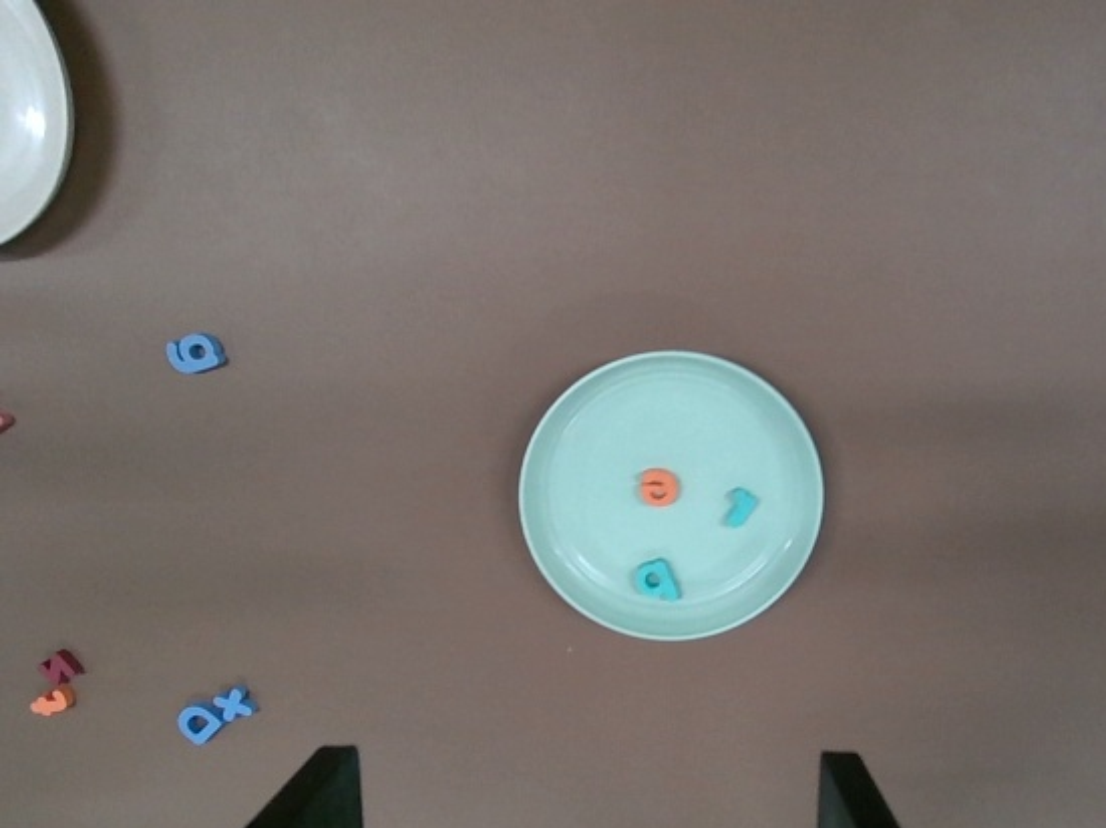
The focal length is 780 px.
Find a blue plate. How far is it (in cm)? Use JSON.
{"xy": [654, 567], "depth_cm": 54.1}
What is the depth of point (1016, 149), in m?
0.463
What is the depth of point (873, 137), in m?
0.465
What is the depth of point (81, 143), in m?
0.489
